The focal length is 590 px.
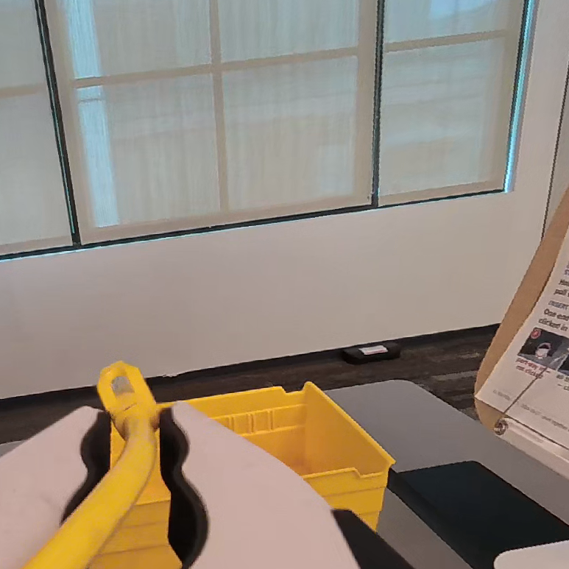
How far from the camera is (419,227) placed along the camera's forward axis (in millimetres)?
3511

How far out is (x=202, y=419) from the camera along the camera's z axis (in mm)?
117

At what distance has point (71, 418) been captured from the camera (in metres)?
0.110

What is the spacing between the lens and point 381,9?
3351mm

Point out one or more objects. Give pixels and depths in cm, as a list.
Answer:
- yellow bin [300,442]: 70.6 cm

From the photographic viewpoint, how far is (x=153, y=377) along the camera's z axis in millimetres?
3123

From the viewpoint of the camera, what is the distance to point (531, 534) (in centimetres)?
57.9

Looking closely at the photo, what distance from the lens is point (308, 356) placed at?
3.436 meters

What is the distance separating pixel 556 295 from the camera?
0.522 metres
